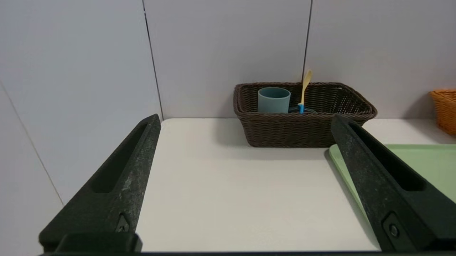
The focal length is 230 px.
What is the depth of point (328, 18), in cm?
53.8
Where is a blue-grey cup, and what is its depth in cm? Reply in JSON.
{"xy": [273, 105], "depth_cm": 48.8}
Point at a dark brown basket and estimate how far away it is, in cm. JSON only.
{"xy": [292, 130], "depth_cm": 48.7}
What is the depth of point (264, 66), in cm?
60.4
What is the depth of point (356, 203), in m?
0.375
